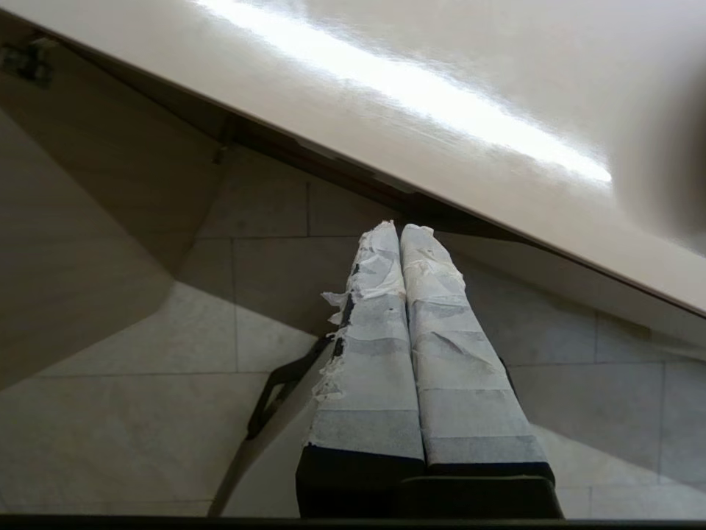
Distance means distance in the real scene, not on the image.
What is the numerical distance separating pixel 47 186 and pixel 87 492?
3.429 feet

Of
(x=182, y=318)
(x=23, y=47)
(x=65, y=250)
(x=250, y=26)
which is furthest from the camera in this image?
(x=182, y=318)

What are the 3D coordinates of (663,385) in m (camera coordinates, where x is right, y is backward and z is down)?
(0.822, -1.241, 0.318)

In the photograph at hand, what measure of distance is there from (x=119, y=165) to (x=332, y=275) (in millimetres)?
644

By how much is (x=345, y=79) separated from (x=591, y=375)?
1243 millimetres

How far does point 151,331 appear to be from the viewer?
1.190 meters

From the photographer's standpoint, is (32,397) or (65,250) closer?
(65,250)

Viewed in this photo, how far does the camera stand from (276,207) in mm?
1179

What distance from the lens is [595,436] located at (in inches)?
49.47

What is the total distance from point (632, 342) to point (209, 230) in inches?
44.18

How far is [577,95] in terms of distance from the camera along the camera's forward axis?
25.6 cm

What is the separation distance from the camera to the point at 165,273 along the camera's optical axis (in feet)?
3.455

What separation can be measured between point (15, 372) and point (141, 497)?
768mm

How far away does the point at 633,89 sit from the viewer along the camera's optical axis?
0.844 ft

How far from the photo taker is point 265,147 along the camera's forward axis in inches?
42.25

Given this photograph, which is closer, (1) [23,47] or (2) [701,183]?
(2) [701,183]

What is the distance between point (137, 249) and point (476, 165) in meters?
0.720

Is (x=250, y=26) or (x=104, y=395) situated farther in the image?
(x=104, y=395)

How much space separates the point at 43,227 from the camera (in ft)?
1.731

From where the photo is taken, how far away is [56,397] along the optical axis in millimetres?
1198

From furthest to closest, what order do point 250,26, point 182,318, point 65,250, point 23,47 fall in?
1. point 182,318
2. point 65,250
3. point 23,47
4. point 250,26

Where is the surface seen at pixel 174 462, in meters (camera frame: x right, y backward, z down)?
(-0.455, -1.216, 0.505)

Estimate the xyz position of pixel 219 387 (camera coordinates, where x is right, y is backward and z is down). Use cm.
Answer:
(-33.6, -120.5, 30.8)
